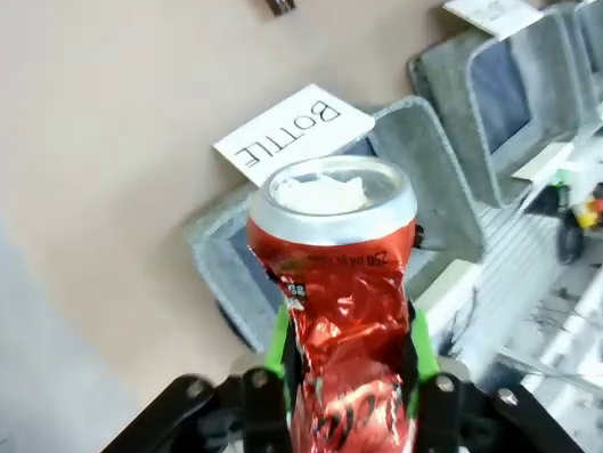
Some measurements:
Is pixel (516, 110) or the red can at (336, 297) the nearer one?
1. the red can at (336, 297)
2. pixel (516, 110)
Answer:
1. the red can at (336, 297)
Is pixel (177, 38) or pixel (385, 285) the nearer one?
1. pixel (177, 38)
2. pixel (385, 285)
Answer:
2. pixel (385, 285)
Is pixel (76, 355) or pixel (352, 305) the nearer one?
1. pixel (76, 355)
2. pixel (352, 305)
Answer:
2. pixel (352, 305)
the depth at pixel (67, 102)?
1. 279 centimetres
2. 34 centimetres
3. 138 centimetres
4. 68 centimetres
Answer:
2. 34 centimetres
Could you estimate how far pixel (210, 13) is from the camera?
1. 38 centimetres
2. 79 centimetres
Answer:
1. 38 centimetres
